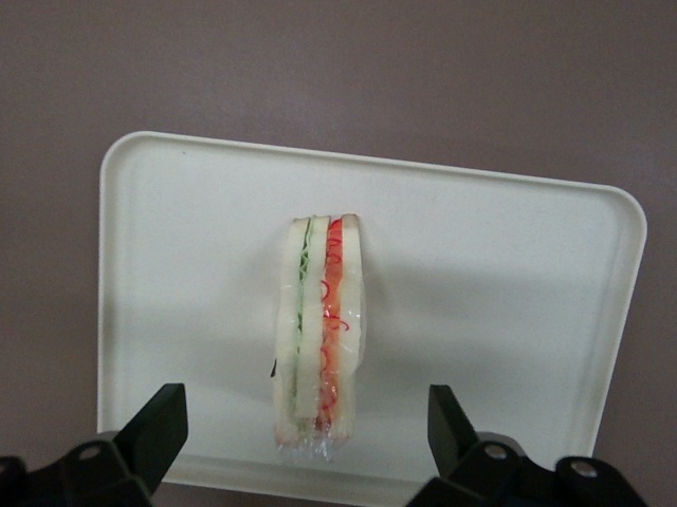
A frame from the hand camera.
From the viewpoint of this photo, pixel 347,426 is 22.7 cm away.
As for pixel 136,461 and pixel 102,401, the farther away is pixel 102,401.
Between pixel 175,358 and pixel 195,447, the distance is 7.6 cm.
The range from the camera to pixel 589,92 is 27.6 cm.
